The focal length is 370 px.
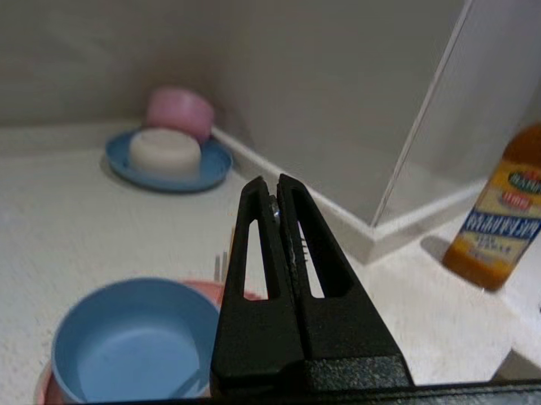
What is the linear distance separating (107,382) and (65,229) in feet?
0.725

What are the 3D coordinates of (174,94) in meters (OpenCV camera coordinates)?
(-0.152, -0.170, 0.569)

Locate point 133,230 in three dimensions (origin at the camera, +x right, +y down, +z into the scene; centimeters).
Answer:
(-16.6, 3.4, 43.1)

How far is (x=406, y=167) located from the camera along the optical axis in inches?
17.60

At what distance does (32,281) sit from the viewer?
32.9cm

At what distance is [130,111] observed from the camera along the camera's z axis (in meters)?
0.653

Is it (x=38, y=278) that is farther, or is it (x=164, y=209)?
(x=164, y=209)

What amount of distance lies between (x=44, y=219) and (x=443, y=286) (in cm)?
49.2

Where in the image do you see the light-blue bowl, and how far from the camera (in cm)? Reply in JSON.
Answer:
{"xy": [132, 337], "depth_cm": 27.8}

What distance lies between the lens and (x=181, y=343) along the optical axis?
0.282 m

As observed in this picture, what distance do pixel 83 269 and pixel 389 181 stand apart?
35.4 centimetres

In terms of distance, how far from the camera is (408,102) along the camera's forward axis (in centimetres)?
41.7

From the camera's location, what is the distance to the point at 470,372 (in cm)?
35.3

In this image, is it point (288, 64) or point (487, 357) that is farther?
point (288, 64)

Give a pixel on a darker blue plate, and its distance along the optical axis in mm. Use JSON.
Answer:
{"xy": [215, 165], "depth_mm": 610}

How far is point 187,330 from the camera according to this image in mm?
286

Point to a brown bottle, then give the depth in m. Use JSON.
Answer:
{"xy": [520, 197], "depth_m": 0.431}

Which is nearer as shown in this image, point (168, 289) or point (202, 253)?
point (168, 289)

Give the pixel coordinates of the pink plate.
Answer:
[204, 289]

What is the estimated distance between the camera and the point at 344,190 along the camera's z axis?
0.494 m

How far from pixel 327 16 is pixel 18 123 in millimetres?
479
